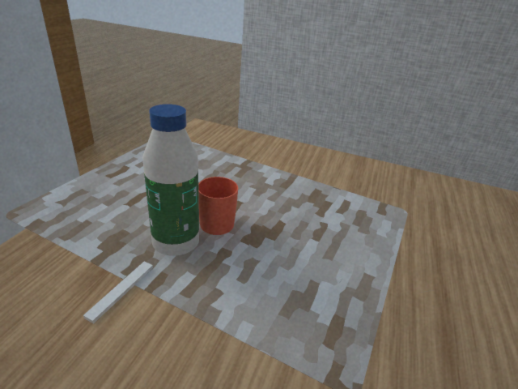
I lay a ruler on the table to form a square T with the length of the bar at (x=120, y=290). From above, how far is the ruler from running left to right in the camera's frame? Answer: About 23°
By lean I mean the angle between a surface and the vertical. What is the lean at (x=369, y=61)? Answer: About 0°
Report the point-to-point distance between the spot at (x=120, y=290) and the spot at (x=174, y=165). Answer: About 11.9cm
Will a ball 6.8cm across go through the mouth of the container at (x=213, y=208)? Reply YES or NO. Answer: NO
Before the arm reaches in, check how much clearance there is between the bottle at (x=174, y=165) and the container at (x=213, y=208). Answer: About 0.5cm
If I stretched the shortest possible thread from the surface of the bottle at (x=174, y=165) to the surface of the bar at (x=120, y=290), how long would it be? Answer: About 2.0cm
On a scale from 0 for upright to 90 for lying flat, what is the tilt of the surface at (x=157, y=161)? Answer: About 22°
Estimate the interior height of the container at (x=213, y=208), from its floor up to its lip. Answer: About 4.8cm
